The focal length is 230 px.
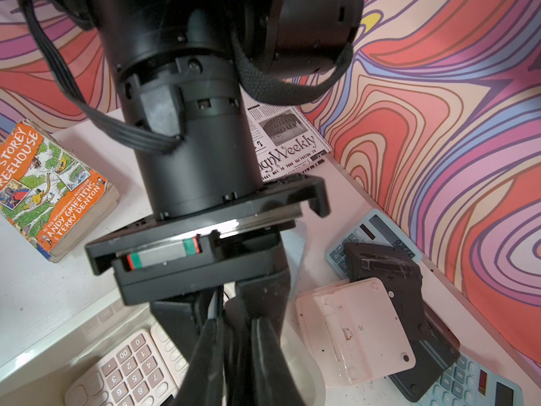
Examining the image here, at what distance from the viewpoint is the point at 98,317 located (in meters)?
0.217

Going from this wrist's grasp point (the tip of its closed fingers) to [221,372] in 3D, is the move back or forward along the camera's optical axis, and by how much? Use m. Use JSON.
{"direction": "back", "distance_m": 0.021}

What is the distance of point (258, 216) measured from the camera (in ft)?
0.299

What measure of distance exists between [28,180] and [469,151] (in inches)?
28.31

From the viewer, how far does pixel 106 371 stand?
0.933 feet

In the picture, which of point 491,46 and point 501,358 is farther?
point 501,358

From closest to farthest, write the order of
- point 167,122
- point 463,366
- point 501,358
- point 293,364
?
point 167,122
point 293,364
point 463,366
point 501,358

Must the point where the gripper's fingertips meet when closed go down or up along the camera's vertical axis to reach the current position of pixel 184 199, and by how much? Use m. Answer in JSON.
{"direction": "up", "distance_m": 0.052}

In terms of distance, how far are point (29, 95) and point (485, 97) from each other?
78.1 centimetres

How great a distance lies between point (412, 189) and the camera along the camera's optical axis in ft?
1.677

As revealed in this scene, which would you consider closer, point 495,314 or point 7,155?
point 7,155

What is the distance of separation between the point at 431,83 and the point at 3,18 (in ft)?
2.261

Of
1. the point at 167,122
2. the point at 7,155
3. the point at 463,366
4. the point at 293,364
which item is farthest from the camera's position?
the point at 463,366

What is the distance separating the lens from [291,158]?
1.613ft

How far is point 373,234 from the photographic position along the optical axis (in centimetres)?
48.4

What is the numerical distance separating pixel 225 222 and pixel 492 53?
45.5 centimetres

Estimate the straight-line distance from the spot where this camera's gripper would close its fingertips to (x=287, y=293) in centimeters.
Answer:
2.5

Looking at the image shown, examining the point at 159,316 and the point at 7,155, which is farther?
the point at 7,155

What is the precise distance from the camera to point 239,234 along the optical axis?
0.314 ft

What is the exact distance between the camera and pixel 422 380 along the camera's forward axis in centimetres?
39.1

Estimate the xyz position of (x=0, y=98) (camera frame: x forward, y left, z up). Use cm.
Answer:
(35.6, 49.7, 18.0)

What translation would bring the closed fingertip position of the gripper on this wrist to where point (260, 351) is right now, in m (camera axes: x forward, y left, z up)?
(-0.020, -0.008, 0.005)

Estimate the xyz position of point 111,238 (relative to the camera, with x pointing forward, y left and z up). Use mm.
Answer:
(90, 69, -14)

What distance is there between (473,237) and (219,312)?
0.538m

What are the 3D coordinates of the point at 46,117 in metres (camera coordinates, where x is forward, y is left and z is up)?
(0.428, 0.480, 0.171)

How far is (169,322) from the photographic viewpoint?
0.343 feet

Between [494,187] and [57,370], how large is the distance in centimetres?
67.3
